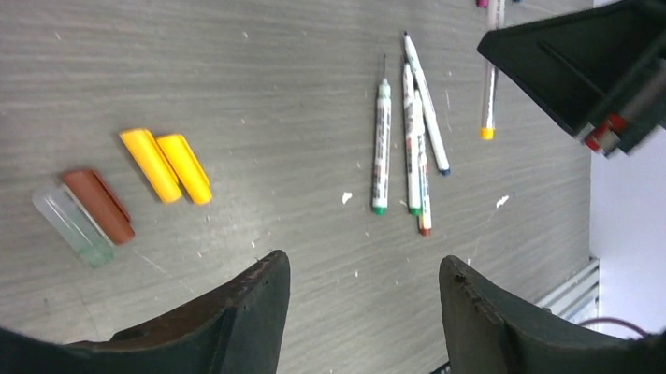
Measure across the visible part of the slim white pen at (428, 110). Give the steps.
True size ≈ 13.0 cm
Edges: (406, 32), (446, 175)
Size in the image = √((446 − 406)² + (175 − 32)²) = 148 px
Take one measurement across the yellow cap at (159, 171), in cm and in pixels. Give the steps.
True size ≈ 4.2 cm
Edges: (131, 129), (177, 199)
Size in the image = √((177 − 131)² + (199 − 129)²) = 84 px
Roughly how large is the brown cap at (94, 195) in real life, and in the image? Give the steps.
True size ≈ 4.1 cm
Edges: (74, 170), (130, 239)
Size in the image = √((130 − 74)² + (239 − 170)²) = 89 px
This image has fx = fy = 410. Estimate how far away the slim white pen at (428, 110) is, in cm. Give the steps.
Distance = focal length × true size / size in the image = 410 × 13.0 / 148 = 36.0 cm
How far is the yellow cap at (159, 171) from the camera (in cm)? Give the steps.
Distance = focal length × true size / size in the image = 410 × 4.2 / 84 = 20.5 cm
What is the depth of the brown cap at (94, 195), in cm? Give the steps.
Distance = focal length × true size / size in the image = 410 × 4.1 / 89 = 18.9 cm
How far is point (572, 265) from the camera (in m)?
0.630
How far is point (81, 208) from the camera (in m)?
0.195
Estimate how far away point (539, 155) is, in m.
0.522
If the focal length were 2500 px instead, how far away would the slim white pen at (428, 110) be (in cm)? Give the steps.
Distance = focal length × true size / size in the image = 2500 × 13.0 / 148 = 219.6 cm
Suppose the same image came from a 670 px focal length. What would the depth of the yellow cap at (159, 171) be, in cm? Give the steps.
Distance = focal length × true size / size in the image = 670 × 4.2 / 84 = 33.5 cm
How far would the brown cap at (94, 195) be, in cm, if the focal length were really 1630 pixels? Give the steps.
Distance = focal length × true size / size in the image = 1630 × 4.1 / 89 = 75.1 cm
